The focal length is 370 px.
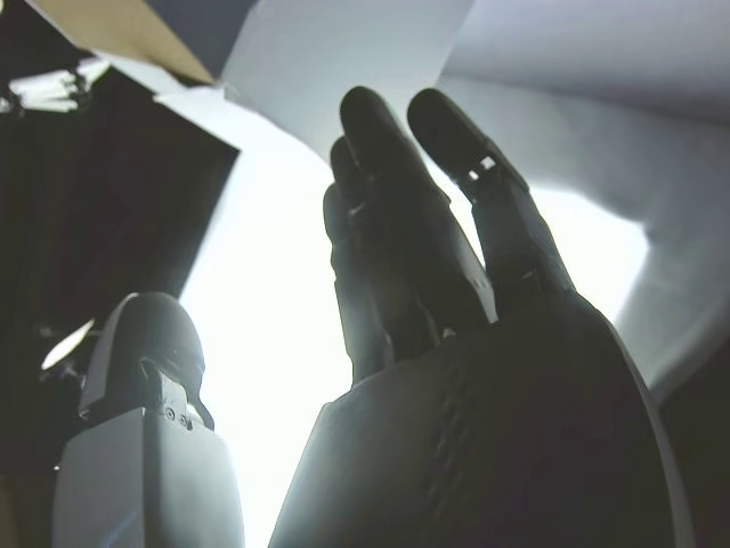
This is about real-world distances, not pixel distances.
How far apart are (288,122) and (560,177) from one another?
0.796ft

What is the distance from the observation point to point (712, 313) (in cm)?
26.0

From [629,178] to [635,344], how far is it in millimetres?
135

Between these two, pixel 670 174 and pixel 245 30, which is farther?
pixel 670 174

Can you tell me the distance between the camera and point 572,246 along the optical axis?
312 mm

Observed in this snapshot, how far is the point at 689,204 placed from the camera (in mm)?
280

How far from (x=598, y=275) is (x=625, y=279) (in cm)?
1.9

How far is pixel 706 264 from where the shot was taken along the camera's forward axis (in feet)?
0.873

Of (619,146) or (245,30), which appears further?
(619,146)

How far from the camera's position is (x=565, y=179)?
12.90 inches

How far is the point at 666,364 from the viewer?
0.263 meters

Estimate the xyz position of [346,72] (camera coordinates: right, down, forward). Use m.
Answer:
(-0.025, -0.125, 0.214)

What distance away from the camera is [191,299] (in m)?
0.578

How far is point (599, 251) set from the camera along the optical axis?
0.984ft

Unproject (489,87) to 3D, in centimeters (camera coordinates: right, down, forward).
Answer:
(10.1, -20.8, 38.1)

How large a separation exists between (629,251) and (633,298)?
37 millimetres

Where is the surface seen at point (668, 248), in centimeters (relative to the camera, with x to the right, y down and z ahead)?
(20.7, -3.2, 27.8)

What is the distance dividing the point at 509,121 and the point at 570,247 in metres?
0.142

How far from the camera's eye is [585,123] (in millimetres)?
332

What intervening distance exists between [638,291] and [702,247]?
0.054 metres

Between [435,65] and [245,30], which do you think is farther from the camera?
[435,65]
